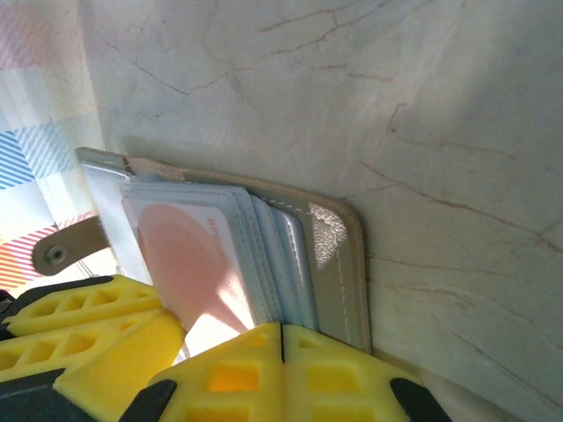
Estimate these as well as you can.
range to the surface at x=209, y=192:
9 centimeters
d_depth(the surface at x=201, y=156, the surface at x=332, y=148):
4 centimeters
the surface at x=201, y=156 → the surface at x=399, y=234 length:
6 centimeters
the surface at x=159, y=217 vs the surface at x=399, y=234 farther:
the surface at x=159, y=217
